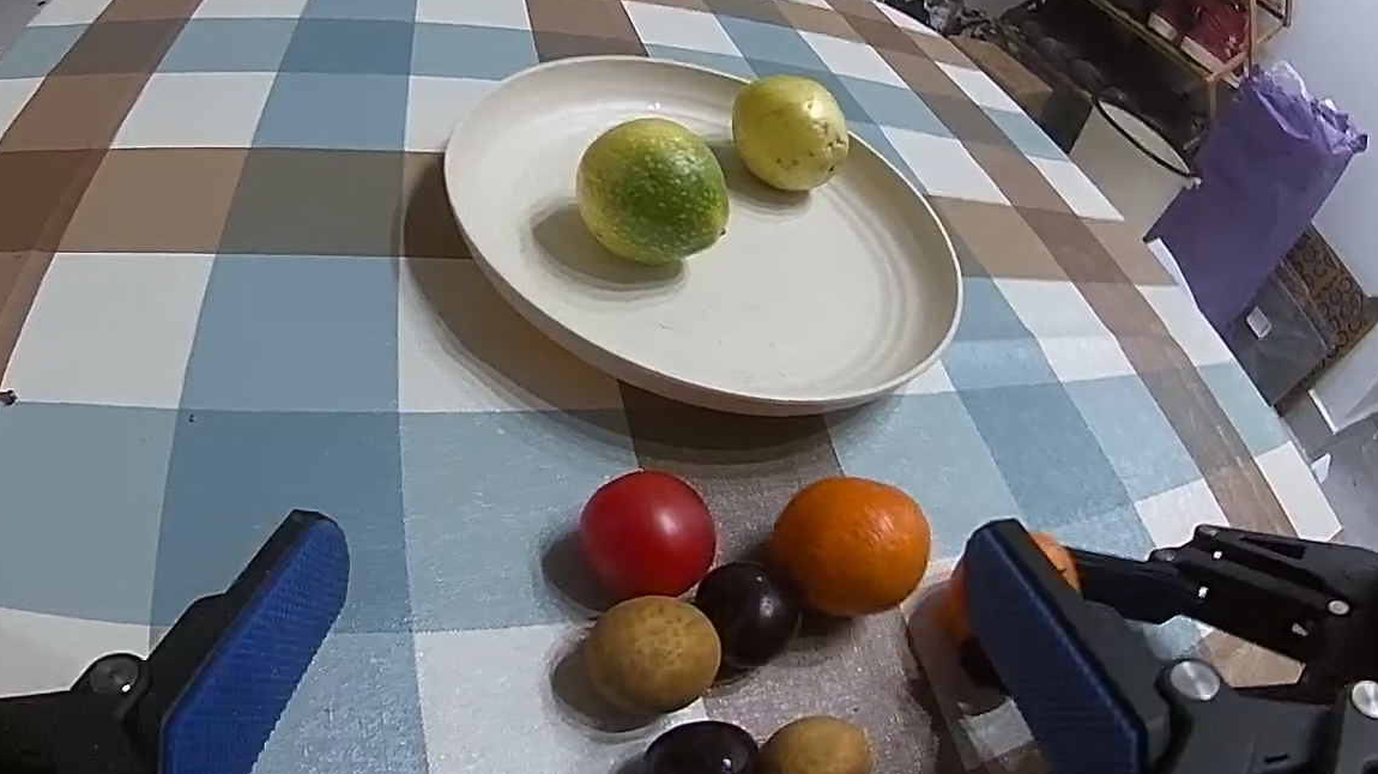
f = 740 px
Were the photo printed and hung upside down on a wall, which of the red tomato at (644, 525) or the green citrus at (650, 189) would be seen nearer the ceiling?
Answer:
the red tomato
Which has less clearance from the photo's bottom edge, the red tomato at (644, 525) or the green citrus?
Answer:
the red tomato
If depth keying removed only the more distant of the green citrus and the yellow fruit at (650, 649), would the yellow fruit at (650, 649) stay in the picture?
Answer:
yes
